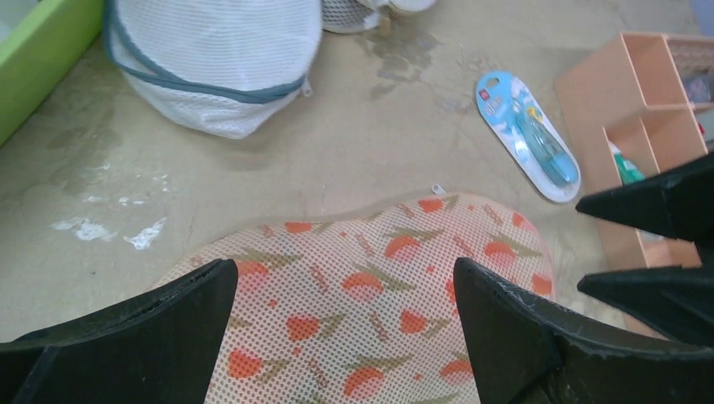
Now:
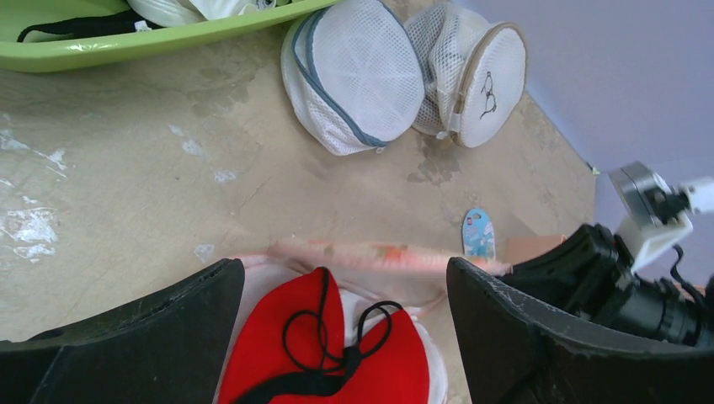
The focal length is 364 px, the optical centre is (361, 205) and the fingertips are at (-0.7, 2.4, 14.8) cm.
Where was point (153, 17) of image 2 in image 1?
out of view
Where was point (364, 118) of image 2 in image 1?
[252, 71]
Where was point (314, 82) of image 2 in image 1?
[153, 76]
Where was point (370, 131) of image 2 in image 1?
[267, 82]
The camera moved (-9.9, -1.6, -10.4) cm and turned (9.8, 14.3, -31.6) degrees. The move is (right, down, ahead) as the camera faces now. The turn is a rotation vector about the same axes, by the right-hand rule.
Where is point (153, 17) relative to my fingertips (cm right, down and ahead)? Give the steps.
Same point in image 1: out of view, so can't triangulate
Depth ≈ 25.9 cm
Right of the camera ≈ -15.0 cm
Down from the camera ≈ -13.6 cm
Offset = (right, down, depth) - fingertips = (-15.0, -13.6, 25.9) - (-0.7, 2.4, 14.8) = (-14.3, -16.0, 11.1) cm
If I closed now, would that point be between the fingertips? no
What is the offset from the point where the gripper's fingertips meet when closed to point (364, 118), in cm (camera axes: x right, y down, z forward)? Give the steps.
Same point in image 1: (252, 71)
Lens distortion: small
Without the rotation = (252, 71) rotated by (-9.8, -14.3, 31.6) degrees = (234, 66)
Shift in x = 234 - 364 = -130 px
Pixels from centre = 234 - 361 = -127 px
Depth = (focal length × move right - pixels from centre × move ahead) / shift = (364 × (-9.9) - (-127) × (-10.4)) / (-130) = (-3603.6 - 1320.8) / (-130) = -4924.4 / (-130) = 37.9 cm
Right of the camera = (x - centre x) × depth / focal length = (364 - 361) × 37.9 / 364 = 0.3 cm
Down from the camera = (y - centre y) × depth / focal length = (118 - 205) × 37.9 / 364 = -9.1 cm
Offset = (right, down, depth) - fingertips = (0.3, -9.1, 37.9) - (-0.7, 2.4, 14.8) = (1.0, -11.5, 23.1) cm
If I closed now, would that point be between the fingertips? no
